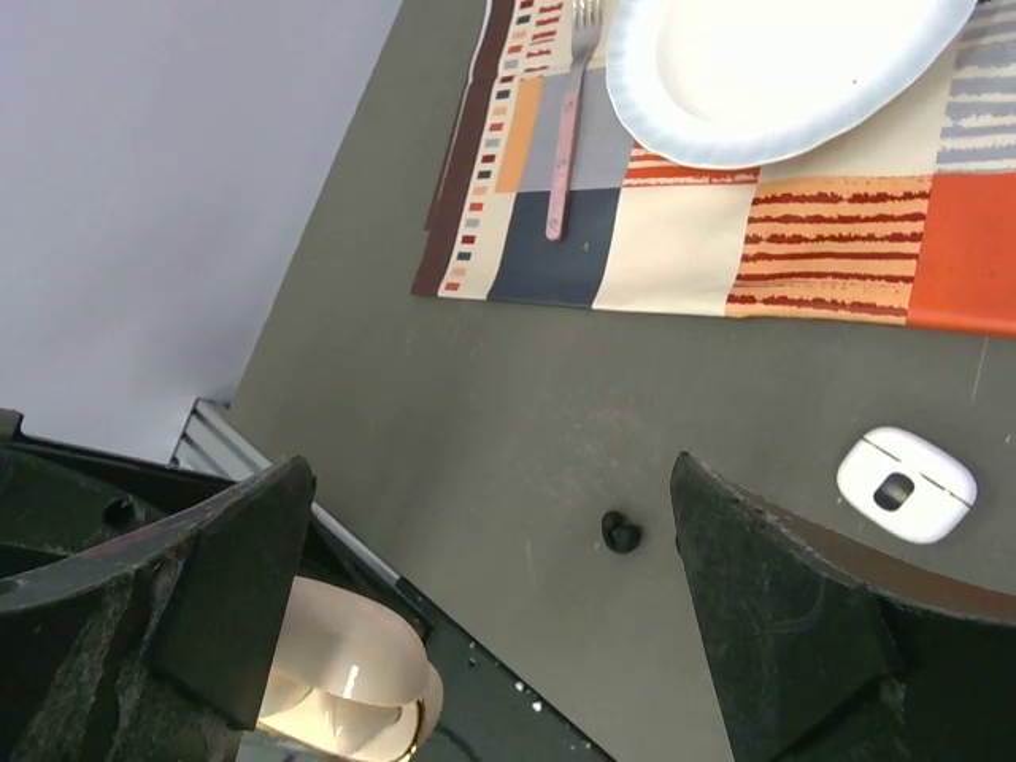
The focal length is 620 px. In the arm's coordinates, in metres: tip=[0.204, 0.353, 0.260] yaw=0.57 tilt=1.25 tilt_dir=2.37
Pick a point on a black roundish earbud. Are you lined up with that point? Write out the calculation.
Black roundish earbud: pixel (623, 535)
Going straight down, the gripper lands at: (745, 534)
Offset right in the image ≈ -0.070 m
Offset up in the image ≈ 0.001 m
Image right, in the arm's axes = (cos(yaw), sin(yaw)) = (cos(0.57), sin(0.57)) = (0.842, 0.540)
Image up, in the arm's axes = (-sin(yaw), cos(yaw)) = (-0.540, 0.842)
Move = offset right × image right + offset up × image up = -0.070 × (0.842, 0.540) + 0.001 × (-0.540, 0.842) = (-0.059, -0.037) m
Goal = tip + move = (0.204, 0.353) + (-0.059, -0.037) = (0.145, 0.316) m
Distance to move = √((-0.059)² + (-0.037)²) = 0.070 m
Lined up (within 0.02 m)? 0.070 ≥ 0.02, so no
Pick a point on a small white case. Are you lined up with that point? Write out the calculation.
Small white case: pixel (905, 483)
Going straight down, the gripper lands at: (745, 534)
Offset right in the image ≈ 0.081 m
Offset up in the image ≈ 0.018 m
Image right, in the arm's axes = (cos(yaw), sin(yaw)) = (cos(0.57), sin(0.57)) = (0.842, 0.540)
Image up, in the arm's axes = (-sin(yaw), cos(yaw)) = (-0.540, 0.842)
Move = offset right × image right + offset up × image up = 0.081 × (0.842, 0.540) + 0.018 × (-0.540, 0.842) = (0.058, 0.059) m
Goal = tip + move = (0.204, 0.353) + (0.058, 0.059) = (0.262, 0.412) m
Distance to move = √(0.058² + 0.059²) = 0.083 m
Lined up (within 0.02 m)? 0.083 ≥ 0.02, so no
